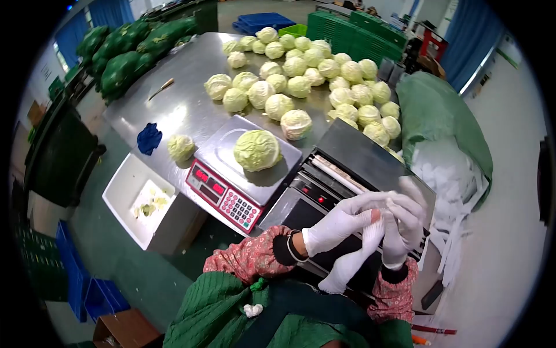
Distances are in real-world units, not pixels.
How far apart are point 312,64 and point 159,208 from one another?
128.4 centimetres

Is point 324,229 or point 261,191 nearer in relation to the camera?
point 324,229

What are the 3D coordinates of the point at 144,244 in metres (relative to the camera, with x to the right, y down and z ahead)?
(-0.674, 0.312, 0.642)

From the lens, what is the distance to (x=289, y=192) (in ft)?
1.689

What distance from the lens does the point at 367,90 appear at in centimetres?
72.2

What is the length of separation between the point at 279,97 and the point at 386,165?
0.480 meters

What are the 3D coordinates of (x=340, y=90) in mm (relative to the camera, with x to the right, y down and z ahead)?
(279, -427, 718)

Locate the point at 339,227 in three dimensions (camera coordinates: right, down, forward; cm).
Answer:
(8.7, 6.8, 24.8)

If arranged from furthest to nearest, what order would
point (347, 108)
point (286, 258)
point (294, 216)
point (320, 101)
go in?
point (320, 101), point (347, 108), point (294, 216), point (286, 258)

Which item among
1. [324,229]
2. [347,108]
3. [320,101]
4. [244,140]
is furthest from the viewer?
[320,101]

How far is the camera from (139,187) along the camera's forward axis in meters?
1.105

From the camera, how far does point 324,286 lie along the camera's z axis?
12.96 inches

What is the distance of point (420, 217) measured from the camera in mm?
188

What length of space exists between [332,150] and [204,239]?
1195 mm

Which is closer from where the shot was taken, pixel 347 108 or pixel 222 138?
pixel 222 138

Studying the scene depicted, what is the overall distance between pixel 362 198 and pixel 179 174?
643 mm

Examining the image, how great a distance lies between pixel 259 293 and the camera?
261mm

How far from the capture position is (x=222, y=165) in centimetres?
52.7

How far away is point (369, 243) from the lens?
0.235 m

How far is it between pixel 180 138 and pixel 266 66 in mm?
563

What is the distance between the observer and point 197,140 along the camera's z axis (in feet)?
2.195

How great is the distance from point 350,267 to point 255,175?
0.361 m

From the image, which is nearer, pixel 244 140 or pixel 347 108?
pixel 244 140
